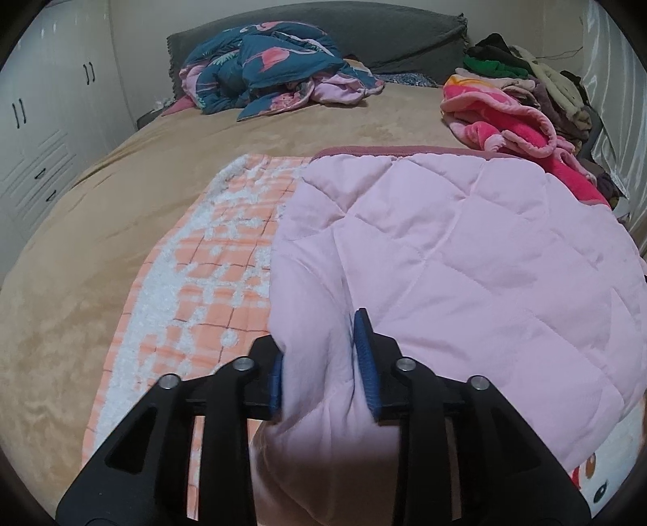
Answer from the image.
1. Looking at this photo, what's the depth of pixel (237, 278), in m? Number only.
0.247
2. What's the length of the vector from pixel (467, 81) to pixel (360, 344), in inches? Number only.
31.4
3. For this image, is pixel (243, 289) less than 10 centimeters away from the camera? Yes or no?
No.
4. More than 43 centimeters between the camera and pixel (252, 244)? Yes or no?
No.
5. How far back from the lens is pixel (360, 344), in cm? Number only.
9.3
